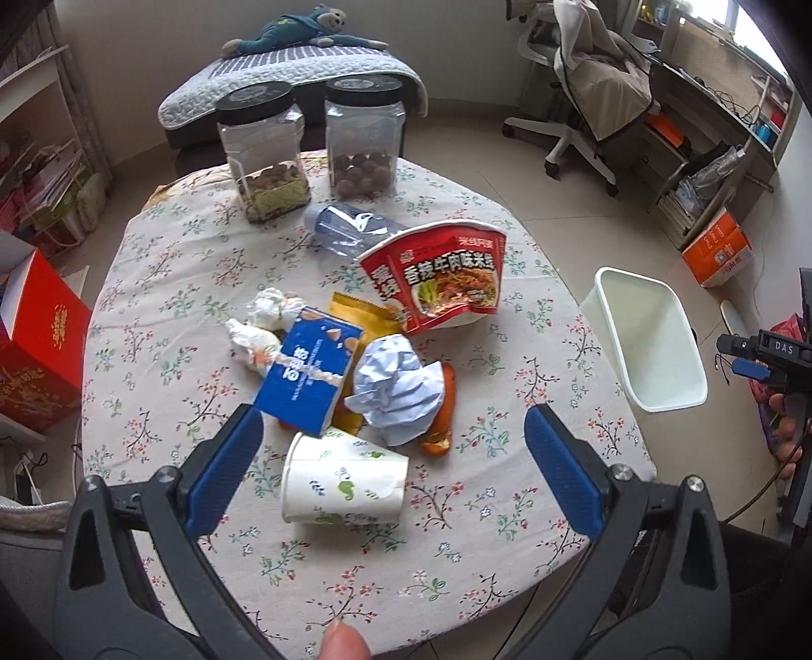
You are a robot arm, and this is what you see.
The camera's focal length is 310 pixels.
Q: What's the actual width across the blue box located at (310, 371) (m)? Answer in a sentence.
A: The true width of the blue box located at (310, 371) is 0.06m.
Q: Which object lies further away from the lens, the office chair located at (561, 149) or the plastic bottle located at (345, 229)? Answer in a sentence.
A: Of the office chair located at (561, 149) and the plastic bottle located at (345, 229), the more remote from the camera is the office chair.
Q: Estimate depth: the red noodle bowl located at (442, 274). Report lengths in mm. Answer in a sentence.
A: Relative to the camera, the red noodle bowl located at (442, 274) sits at a depth of 262mm.
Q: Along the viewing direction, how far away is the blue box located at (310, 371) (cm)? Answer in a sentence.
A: From the viewpoint of this photo, the blue box located at (310, 371) is 23cm away.
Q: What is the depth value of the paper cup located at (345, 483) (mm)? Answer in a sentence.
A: In camera coordinates, the paper cup located at (345, 483) has a depth of 183mm.
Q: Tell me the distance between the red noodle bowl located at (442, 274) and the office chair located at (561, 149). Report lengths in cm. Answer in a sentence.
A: distance from the red noodle bowl located at (442, 274) to the office chair located at (561, 149) is roughly 116cm
